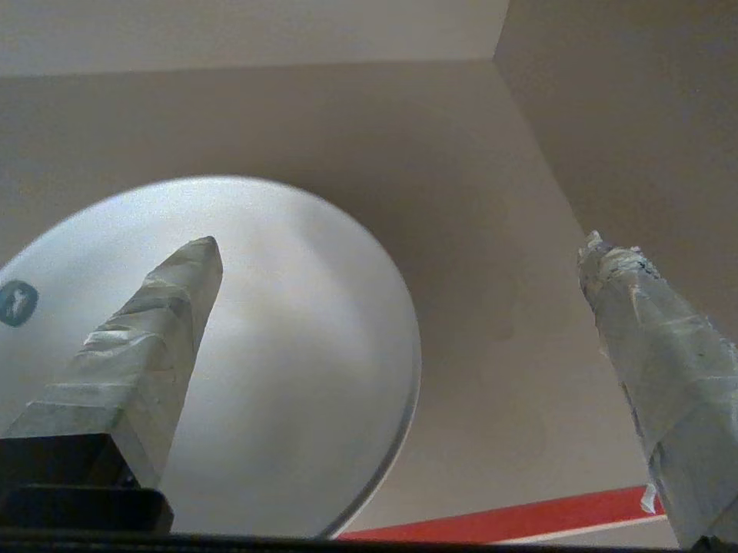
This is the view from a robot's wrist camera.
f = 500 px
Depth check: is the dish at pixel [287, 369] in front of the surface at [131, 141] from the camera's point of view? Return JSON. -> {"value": true}
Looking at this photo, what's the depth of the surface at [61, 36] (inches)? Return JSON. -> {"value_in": 11.1}
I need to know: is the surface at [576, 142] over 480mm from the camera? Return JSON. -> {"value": false}
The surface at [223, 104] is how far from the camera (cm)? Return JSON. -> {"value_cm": 29.3}
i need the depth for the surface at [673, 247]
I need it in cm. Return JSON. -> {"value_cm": 17.3}
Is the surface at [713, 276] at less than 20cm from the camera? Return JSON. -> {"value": true}
